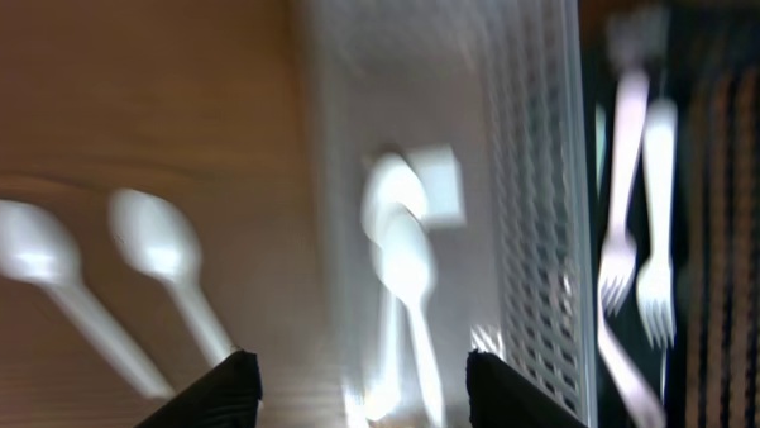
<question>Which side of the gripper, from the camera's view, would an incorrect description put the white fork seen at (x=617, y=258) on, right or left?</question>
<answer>left</answer>
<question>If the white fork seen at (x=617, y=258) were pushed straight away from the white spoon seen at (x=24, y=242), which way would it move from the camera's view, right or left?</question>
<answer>right</answer>
